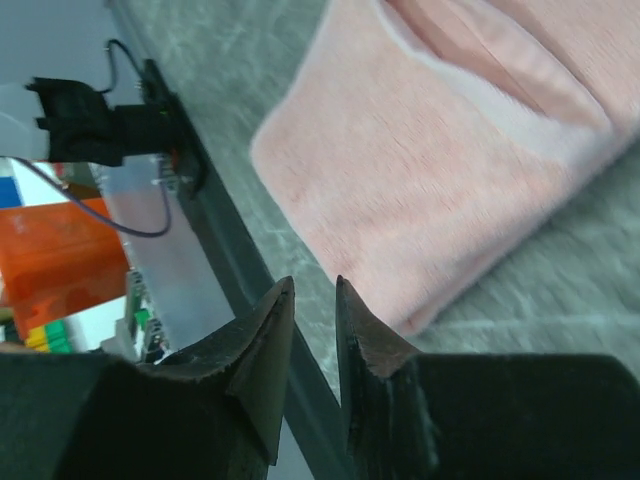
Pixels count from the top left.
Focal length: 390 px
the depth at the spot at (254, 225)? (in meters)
0.413 meters
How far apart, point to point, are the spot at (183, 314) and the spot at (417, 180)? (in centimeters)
57.7 centimeters
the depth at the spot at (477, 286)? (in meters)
0.222 meters
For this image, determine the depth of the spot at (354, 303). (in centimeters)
11.3 centimeters
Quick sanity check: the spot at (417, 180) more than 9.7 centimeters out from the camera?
yes
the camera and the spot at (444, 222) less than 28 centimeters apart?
yes
